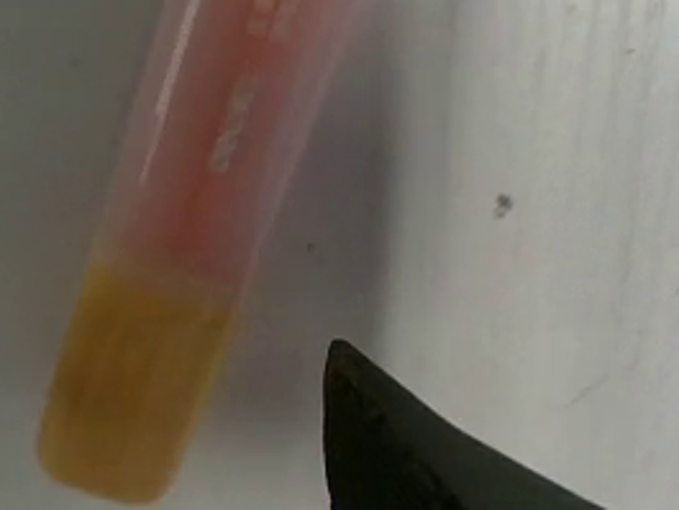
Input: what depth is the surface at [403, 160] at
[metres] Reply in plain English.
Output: Relative to the camera, the surface at [403, 160] sits at a depth of 0.146 m.
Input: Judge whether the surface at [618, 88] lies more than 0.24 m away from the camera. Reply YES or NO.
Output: NO
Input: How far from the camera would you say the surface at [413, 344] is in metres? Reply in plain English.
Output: The surface at [413, 344] is at a depth of 0.162 m.
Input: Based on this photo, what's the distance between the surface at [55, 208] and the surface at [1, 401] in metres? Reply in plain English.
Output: The Euclidean distance from the surface at [55, 208] to the surface at [1, 401] measures 0.041 m.
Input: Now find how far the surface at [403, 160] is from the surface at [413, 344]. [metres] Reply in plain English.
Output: The estimated distance from the surface at [403, 160] to the surface at [413, 344] is 0.032 m.
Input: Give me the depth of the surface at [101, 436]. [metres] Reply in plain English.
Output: In this image, the depth of the surface at [101, 436] is roughly 0.151 m.
